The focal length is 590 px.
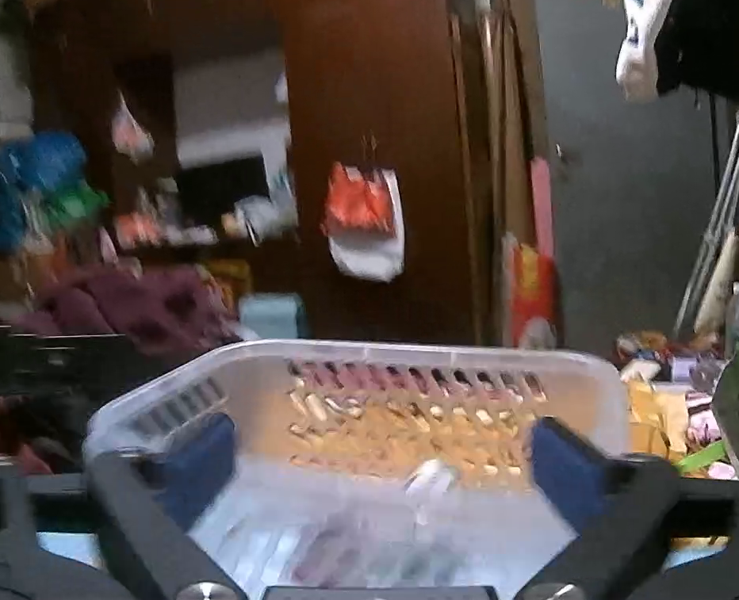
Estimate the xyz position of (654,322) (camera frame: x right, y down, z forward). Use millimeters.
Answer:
(1281, 105, 2452)

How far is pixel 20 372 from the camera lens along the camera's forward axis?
6.78 inches

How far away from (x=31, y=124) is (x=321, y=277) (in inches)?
90.74

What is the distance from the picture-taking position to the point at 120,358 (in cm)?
21.2

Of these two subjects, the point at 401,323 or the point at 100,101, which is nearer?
the point at 401,323

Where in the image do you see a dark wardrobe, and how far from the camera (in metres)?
[377, 89], 2.390 metres

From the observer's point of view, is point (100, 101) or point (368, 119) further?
point (100, 101)

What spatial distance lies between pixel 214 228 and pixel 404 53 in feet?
4.371

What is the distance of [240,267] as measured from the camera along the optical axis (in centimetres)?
285.7

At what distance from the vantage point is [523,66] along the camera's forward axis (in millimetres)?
2550

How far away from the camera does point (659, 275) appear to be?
94.81 inches

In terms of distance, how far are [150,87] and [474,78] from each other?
76.19 inches

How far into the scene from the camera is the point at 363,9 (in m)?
2.331

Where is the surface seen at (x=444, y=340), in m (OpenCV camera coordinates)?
(0.317, 0.172, 2.506)

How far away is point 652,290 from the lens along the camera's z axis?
2427 mm

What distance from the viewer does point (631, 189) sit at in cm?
239.3

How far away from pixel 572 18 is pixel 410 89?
82.1 cm

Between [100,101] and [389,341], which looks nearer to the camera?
[389,341]
